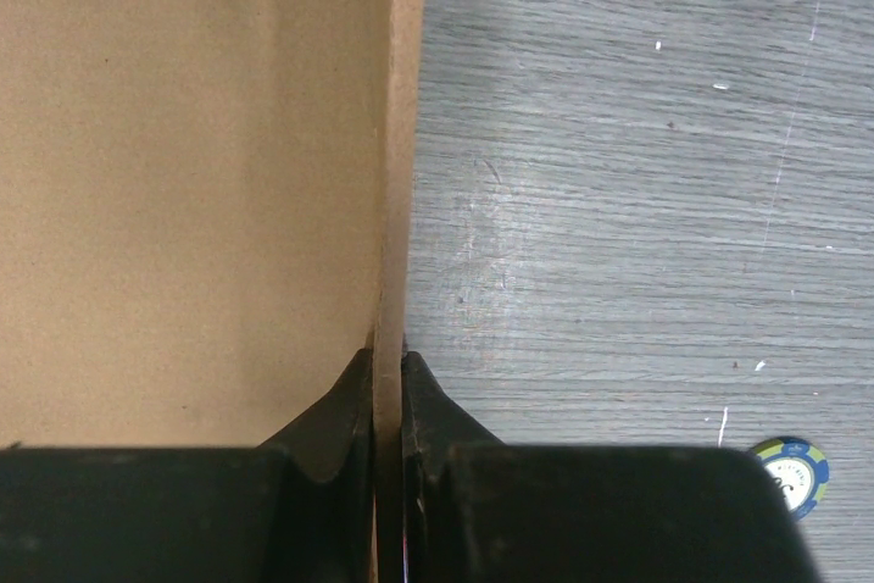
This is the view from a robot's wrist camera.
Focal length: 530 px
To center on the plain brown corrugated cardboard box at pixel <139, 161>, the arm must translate left.
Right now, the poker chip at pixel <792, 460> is 153 mm from the gripper tips.
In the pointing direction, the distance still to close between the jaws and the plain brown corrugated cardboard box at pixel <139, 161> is 25 mm.
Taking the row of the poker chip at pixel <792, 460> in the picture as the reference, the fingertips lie above it.
